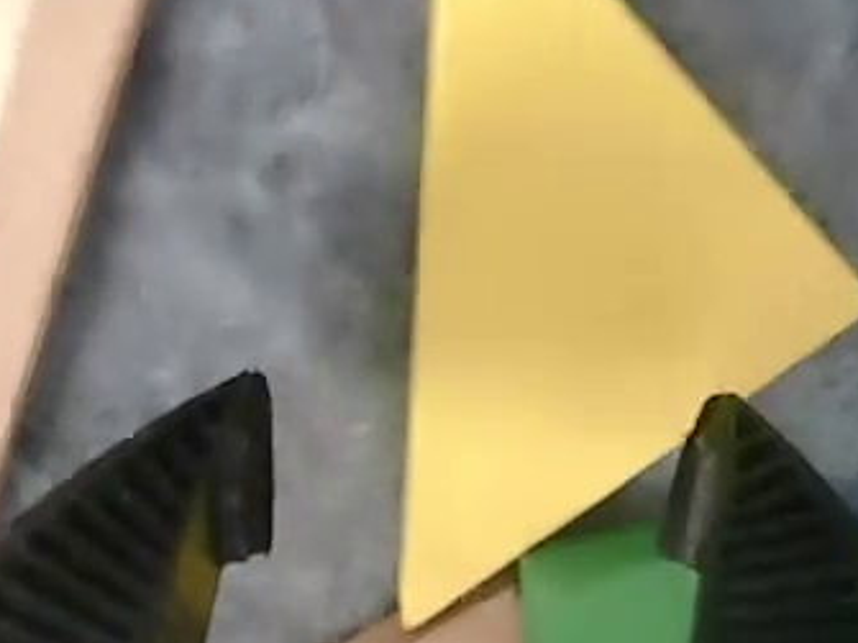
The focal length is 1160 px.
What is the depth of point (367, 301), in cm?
13.5
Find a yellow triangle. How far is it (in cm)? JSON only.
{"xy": [621, 270], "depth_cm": 12.6}
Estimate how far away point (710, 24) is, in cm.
11.9
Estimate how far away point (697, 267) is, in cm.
12.6
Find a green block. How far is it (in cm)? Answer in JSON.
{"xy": [608, 605], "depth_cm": 13.9}
